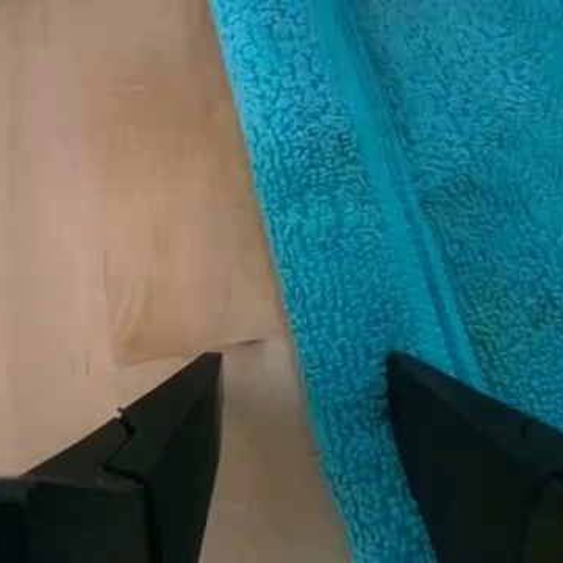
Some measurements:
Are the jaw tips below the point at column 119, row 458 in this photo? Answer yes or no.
No.
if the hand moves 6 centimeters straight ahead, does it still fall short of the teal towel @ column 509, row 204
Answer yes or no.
no
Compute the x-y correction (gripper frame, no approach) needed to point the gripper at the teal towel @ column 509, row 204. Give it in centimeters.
It's 5.3 centimeters right and 3.1 centimeters up.
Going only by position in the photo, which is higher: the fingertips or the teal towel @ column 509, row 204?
The teal towel @ column 509, row 204 is higher in the photo.
